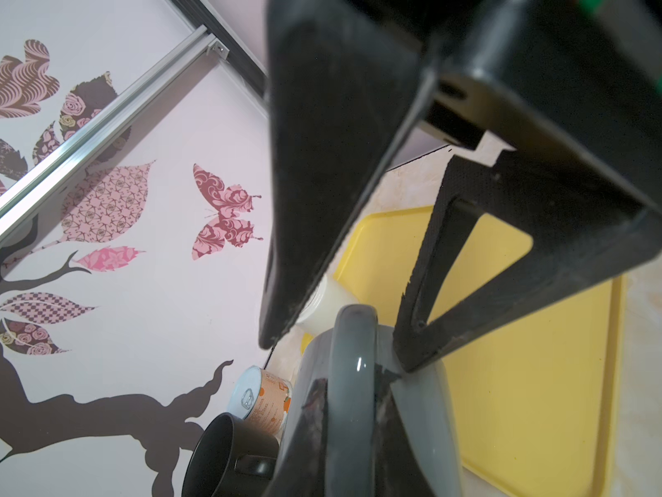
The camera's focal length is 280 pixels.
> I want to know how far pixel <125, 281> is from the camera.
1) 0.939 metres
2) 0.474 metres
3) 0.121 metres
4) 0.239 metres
2)
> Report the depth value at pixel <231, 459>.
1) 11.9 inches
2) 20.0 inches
1)
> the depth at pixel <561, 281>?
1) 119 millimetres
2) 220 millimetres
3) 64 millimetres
3)
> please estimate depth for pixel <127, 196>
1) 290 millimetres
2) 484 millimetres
2)
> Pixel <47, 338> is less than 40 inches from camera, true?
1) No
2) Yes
2)
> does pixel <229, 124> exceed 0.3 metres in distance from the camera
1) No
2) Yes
2)
